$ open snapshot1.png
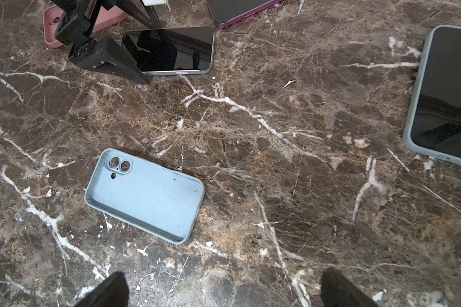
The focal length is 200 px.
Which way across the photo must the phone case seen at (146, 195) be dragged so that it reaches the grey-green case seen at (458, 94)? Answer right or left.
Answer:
right
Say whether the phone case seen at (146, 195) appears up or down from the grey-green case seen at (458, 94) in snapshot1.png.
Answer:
down
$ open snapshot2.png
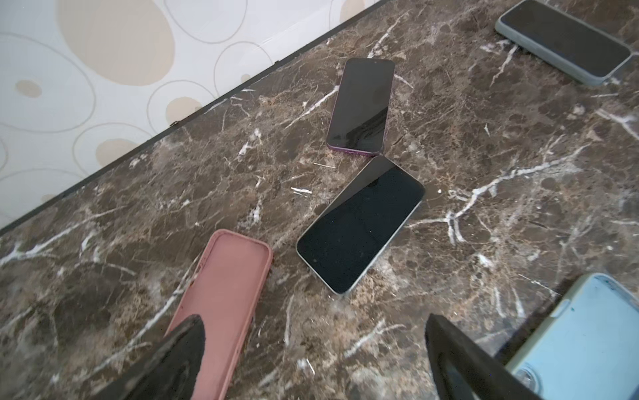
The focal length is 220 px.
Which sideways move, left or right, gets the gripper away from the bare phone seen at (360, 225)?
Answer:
left
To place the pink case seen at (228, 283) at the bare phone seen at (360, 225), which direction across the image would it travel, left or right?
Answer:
right
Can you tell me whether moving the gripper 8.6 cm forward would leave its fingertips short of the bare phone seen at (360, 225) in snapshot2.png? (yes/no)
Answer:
yes
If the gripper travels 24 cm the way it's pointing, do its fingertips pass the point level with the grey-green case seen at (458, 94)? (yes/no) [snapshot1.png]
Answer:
yes
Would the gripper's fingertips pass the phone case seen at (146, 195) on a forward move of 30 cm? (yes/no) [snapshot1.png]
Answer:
yes
